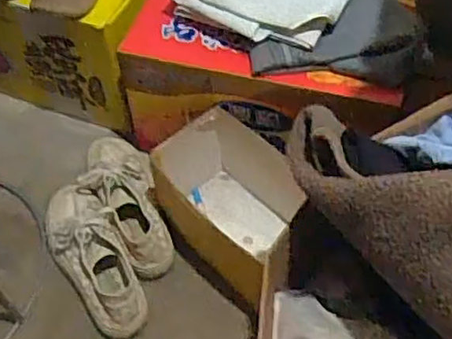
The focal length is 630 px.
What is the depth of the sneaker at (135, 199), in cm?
89.0
